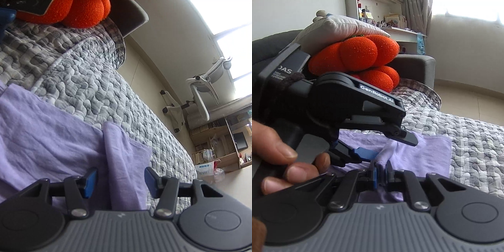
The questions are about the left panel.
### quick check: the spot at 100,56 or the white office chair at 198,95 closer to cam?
the spot at 100,56

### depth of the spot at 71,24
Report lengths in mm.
232 mm

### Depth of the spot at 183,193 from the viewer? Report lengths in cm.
8.9 cm

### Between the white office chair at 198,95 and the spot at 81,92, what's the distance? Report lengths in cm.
164.6 cm

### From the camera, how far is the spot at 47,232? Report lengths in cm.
4.0 cm

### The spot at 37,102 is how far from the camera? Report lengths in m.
0.131 m

